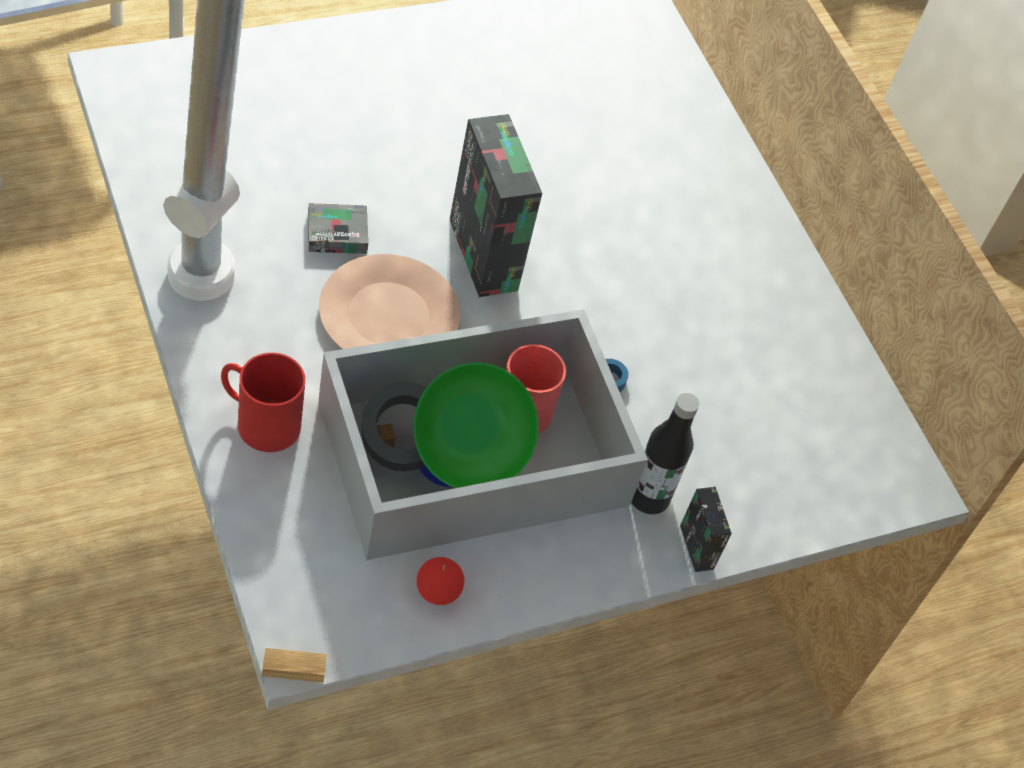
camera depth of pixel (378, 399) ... 230 centimetres
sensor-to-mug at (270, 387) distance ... 236 centimetres
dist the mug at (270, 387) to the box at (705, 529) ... 63 centimetres
